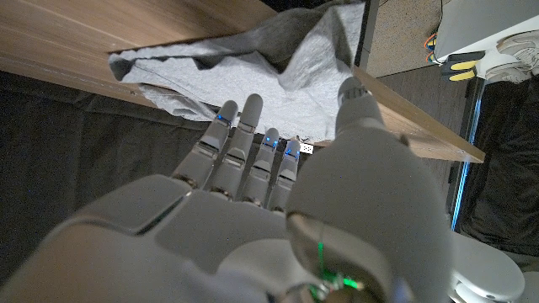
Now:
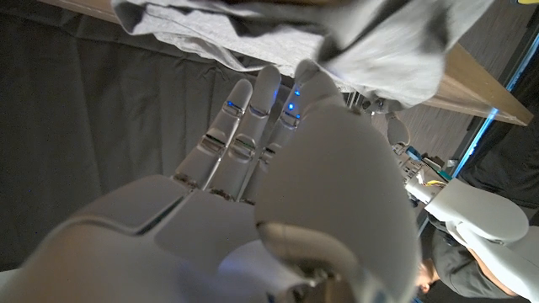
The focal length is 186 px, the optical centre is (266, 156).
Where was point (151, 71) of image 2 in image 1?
[147, 137]
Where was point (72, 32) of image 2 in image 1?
[82, 107]
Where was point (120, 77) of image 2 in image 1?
[117, 143]
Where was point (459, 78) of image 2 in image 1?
[388, 105]
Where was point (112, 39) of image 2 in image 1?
[116, 112]
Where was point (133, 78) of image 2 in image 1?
[129, 144]
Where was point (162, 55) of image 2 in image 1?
[159, 125]
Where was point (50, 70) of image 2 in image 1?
[53, 138]
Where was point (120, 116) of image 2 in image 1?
[109, 179]
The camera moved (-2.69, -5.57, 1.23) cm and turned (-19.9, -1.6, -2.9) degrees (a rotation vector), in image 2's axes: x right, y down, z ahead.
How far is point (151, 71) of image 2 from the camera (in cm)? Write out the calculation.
In image 1: (147, 137)
Lens distortion: small, but non-square pixels can throw off triangulation
Estimated depth ≈ 64.0 cm
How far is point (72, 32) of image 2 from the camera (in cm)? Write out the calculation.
In image 1: (82, 107)
Lens distortion: small, but non-square pixels can throw off triangulation
Estimated depth ≈ 53.2 cm
